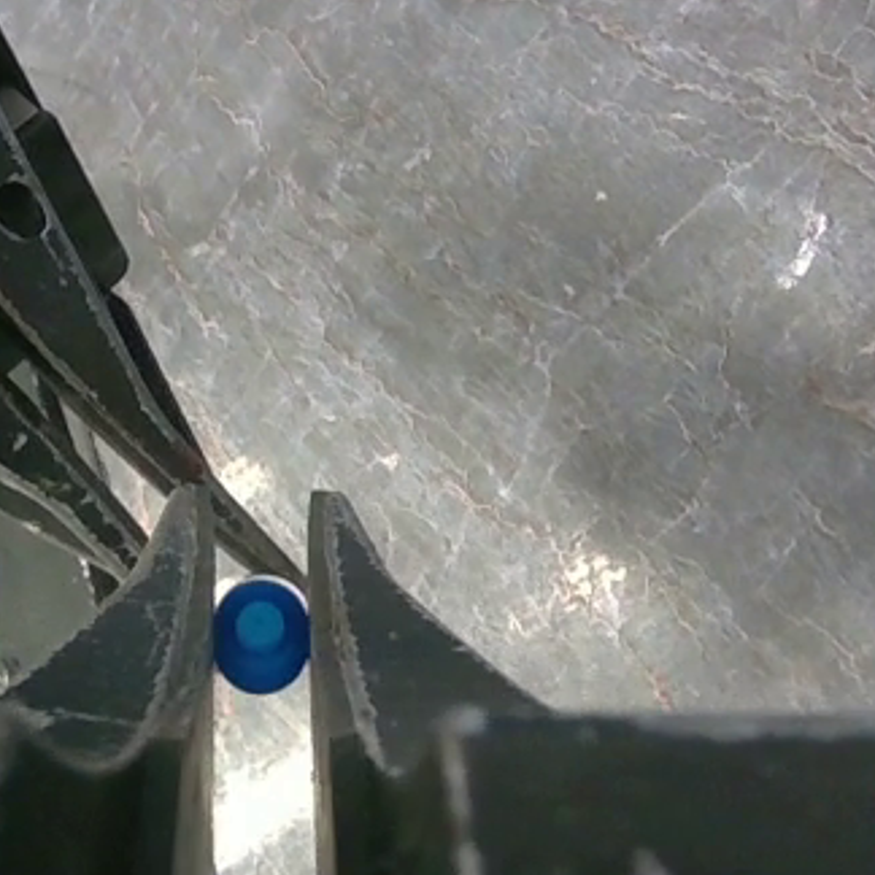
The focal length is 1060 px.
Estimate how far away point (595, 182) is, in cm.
28.3
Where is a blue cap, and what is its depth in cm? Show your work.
Location: (263, 633)
Opposite edges: (261, 579), (261, 692)
Apparent size = 692 − 579 = 113 px
True size ≈ 1.3 cm
Depth = focal length × true size ÷ apparent size = 1060 × 1.3 ÷ 113 = 12.2 cm
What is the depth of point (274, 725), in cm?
32.9
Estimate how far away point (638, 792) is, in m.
0.033
